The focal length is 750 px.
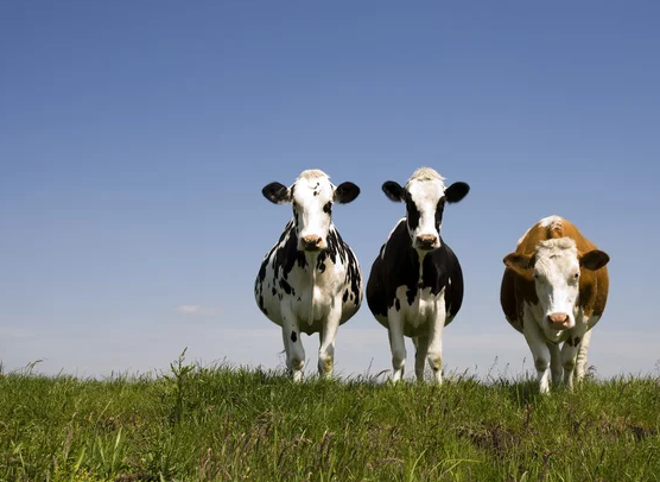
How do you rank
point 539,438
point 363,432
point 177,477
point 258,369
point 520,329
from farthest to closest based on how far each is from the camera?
point 520,329, point 258,369, point 539,438, point 363,432, point 177,477

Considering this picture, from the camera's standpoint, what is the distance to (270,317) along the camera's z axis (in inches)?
505

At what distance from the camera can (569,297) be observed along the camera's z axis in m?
9.94

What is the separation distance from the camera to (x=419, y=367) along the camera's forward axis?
12.3 m

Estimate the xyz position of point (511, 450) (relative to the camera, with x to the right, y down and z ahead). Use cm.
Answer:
(157, 181, 649)

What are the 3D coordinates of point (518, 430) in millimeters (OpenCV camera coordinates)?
(1988, 2000, 7923)

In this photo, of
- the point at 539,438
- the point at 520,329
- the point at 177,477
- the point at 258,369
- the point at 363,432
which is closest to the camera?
the point at 177,477

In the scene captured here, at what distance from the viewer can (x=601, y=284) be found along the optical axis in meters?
11.4

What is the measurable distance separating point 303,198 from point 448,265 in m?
2.42

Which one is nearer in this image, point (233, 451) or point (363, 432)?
point (233, 451)

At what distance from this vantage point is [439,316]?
35.3ft

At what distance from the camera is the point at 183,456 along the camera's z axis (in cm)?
495

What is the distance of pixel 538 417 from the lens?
8305 mm

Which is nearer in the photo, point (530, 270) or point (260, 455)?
point (260, 455)

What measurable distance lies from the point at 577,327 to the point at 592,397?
4.52 feet

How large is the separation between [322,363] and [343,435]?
15.8 feet

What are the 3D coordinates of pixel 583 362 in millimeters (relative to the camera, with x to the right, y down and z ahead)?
(4103, 1970, 12140)

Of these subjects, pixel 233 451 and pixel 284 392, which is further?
pixel 284 392

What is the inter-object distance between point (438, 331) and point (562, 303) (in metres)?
1.80

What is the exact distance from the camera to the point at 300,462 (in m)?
4.61

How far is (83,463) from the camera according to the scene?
450 cm

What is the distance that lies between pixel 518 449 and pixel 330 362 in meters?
4.16

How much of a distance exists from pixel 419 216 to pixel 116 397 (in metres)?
4.64
